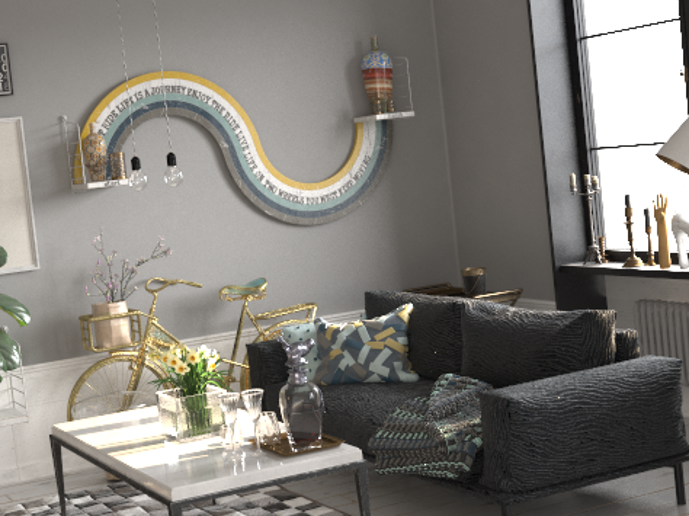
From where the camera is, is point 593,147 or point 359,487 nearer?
point 359,487

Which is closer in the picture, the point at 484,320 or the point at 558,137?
the point at 484,320

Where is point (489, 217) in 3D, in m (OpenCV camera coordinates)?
(0.83, -0.24, 7.56)

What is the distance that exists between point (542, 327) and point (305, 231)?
2265mm

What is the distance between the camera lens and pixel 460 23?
297 inches

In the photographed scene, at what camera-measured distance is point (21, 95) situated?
658cm

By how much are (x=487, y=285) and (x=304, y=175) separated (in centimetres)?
127

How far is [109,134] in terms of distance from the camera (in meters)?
6.78

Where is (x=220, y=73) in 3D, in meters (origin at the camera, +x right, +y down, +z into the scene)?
(-0.69, -1.03, 7.12)

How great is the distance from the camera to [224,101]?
23.3 ft

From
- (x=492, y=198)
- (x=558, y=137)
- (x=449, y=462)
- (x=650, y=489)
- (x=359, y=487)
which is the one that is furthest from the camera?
(x=492, y=198)

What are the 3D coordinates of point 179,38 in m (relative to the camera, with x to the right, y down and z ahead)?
(-0.91, -1.21, 7.00)

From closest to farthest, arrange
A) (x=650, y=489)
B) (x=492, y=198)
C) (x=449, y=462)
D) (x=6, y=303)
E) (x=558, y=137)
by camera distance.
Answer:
1. (x=449, y=462)
2. (x=650, y=489)
3. (x=6, y=303)
4. (x=558, y=137)
5. (x=492, y=198)

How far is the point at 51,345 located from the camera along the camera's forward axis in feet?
22.0

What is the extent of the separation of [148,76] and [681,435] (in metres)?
3.36

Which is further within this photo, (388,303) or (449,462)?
(388,303)

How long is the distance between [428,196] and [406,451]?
9.32ft

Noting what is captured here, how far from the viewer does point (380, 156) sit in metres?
7.58

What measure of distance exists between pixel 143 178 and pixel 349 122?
2.80 metres

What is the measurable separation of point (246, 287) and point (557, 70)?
203 centimetres

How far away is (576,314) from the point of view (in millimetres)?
5375

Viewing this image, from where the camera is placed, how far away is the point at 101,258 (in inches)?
268

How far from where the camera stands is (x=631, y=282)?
700cm
